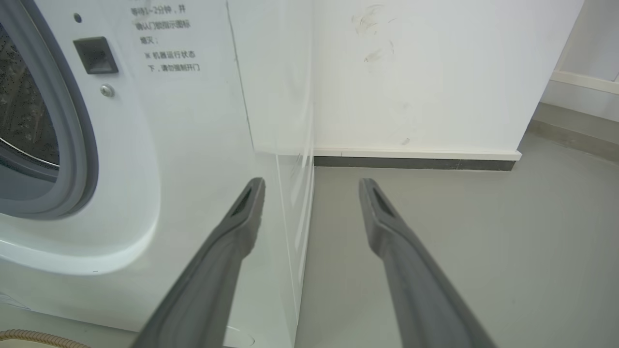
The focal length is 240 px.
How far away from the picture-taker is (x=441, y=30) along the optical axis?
1.962ft

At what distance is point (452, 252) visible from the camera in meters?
0.563

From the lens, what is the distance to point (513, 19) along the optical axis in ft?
1.838

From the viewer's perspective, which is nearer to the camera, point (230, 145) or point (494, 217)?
point (230, 145)

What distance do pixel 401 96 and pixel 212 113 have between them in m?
0.678

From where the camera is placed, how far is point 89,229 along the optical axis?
26.9 centimetres

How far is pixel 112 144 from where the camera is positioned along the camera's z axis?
190mm

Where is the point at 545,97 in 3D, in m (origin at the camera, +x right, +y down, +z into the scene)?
(1.124, -0.350, 1.078)

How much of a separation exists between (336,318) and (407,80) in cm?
63.0

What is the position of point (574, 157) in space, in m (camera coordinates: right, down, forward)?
(1.004, -0.052, 0.847)

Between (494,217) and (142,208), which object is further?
(494,217)

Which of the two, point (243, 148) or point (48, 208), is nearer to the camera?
point (243, 148)

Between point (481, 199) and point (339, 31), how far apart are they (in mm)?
633

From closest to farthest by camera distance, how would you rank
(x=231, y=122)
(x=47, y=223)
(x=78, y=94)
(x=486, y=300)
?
(x=231, y=122), (x=78, y=94), (x=47, y=223), (x=486, y=300)

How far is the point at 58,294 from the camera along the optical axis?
0.353 meters

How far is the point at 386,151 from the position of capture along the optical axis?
2.626ft

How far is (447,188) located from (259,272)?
0.703m

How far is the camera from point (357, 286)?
512 mm

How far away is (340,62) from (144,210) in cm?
62.0

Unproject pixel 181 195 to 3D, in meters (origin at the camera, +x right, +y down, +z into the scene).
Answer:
(-0.100, 0.019, 0.187)

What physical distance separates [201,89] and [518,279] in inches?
27.18

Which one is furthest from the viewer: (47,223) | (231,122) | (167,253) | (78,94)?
(47,223)

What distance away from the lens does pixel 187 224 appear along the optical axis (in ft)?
0.679
